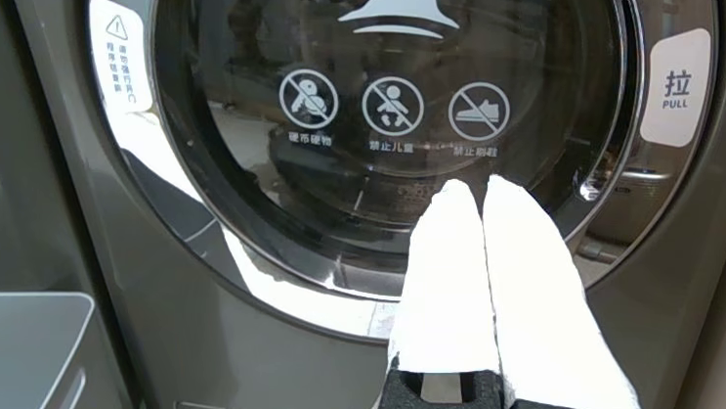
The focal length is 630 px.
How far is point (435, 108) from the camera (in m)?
0.556
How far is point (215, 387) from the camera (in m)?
0.780
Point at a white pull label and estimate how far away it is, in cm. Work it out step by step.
Position in the image: (683, 52)
Edges: (668, 145), (684, 32)
Size in pixels = √((684 − 668)² + (145 − 32)²) = 114 px
Real size ≈ 9.4 cm
Depth = focal length × real size ÷ size in pixels = 630 × 9.4 ÷ 114 = 51.9 cm
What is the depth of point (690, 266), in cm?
63.1
